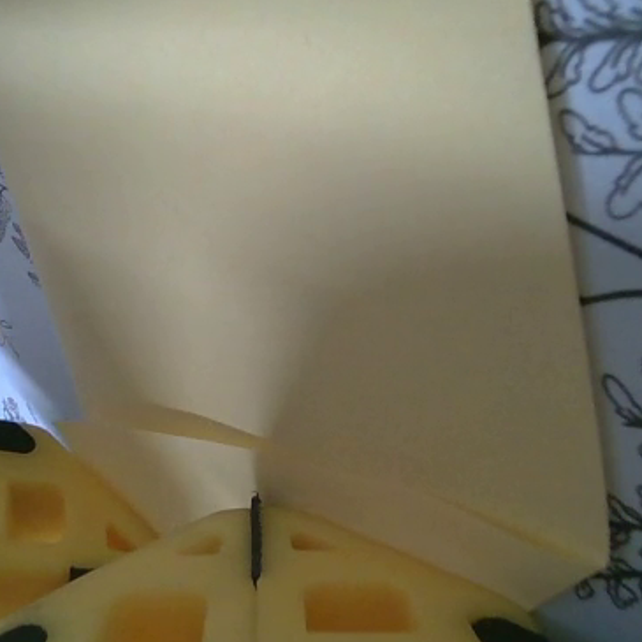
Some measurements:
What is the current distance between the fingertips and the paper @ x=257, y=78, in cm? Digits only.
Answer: 6.1
